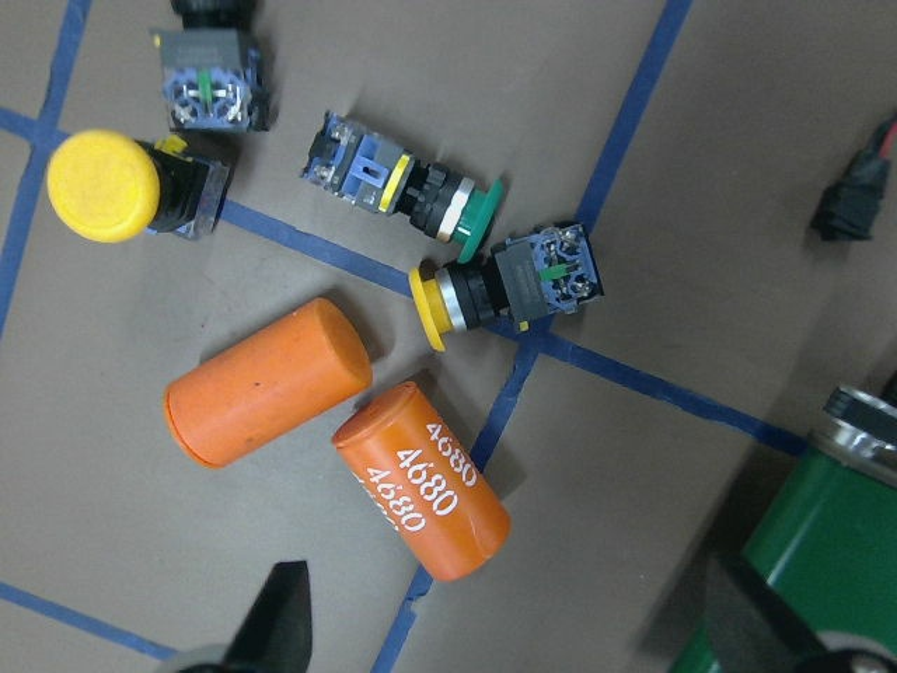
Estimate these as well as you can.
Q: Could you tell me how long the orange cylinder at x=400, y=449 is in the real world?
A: ~9 cm
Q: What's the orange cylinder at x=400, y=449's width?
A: ~4 cm
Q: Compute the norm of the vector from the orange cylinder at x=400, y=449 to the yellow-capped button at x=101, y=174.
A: ~15 cm
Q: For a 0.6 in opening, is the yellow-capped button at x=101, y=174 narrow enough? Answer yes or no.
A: no
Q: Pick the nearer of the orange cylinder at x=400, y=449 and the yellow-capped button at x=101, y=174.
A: the yellow-capped button
